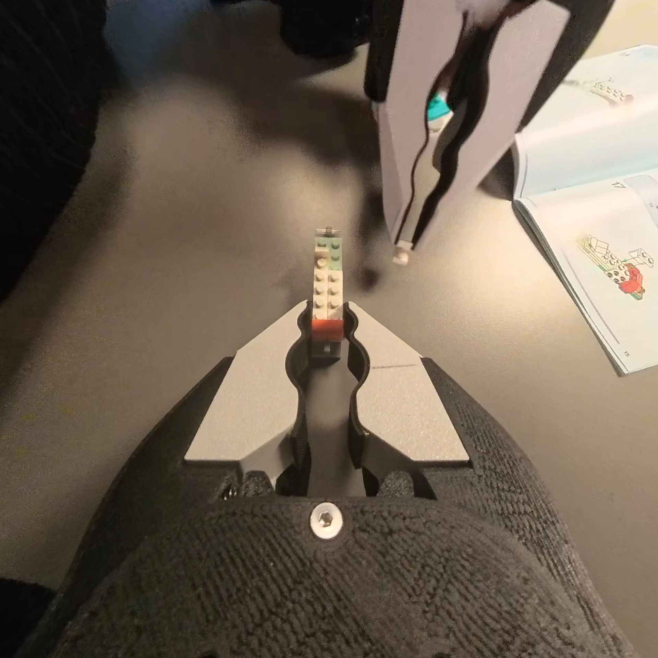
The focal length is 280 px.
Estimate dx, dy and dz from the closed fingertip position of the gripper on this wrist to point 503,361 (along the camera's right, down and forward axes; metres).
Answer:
(0.099, 0.032, 0.002)

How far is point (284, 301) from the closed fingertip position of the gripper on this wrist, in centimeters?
2.7

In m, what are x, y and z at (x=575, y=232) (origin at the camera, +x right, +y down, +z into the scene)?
(0.162, -0.063, 0.181)

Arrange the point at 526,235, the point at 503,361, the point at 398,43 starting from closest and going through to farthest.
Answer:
1. the point at 398,43
2. the point at 503,361
3. the point at 526,235

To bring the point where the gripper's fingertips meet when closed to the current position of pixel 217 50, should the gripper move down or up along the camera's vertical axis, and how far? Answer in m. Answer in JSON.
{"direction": "up", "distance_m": 0.222}

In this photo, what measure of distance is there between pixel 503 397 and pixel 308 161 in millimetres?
197

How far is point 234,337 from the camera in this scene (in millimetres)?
154

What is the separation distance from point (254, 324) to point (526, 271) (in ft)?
0.56

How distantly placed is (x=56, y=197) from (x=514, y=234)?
0.964ft

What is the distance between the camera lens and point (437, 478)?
60 mm

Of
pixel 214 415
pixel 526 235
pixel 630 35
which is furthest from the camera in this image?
pixel 630 35

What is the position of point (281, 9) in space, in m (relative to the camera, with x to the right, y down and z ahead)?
(-0.040, -0.274, 0.237)

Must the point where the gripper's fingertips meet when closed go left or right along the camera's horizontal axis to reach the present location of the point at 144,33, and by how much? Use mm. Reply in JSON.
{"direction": "left", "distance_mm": 158}

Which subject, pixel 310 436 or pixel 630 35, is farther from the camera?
pixel 630 35

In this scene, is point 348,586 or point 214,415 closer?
point 348,586

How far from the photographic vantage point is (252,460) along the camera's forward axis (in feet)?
0.21

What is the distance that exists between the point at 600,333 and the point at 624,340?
0.044 ft

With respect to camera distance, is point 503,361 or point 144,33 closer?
point 503,361

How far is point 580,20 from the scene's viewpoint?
10.7 cm

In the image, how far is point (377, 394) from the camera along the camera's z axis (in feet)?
0.27

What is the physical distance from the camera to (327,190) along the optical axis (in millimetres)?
190

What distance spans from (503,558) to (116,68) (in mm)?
362

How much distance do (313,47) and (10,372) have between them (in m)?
0.31

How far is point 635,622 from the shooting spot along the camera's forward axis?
0.12 metres

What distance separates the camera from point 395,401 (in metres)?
0.08

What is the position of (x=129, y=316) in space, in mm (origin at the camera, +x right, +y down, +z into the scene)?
(-112, -7, 155)

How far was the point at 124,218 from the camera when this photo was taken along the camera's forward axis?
0.18 meters
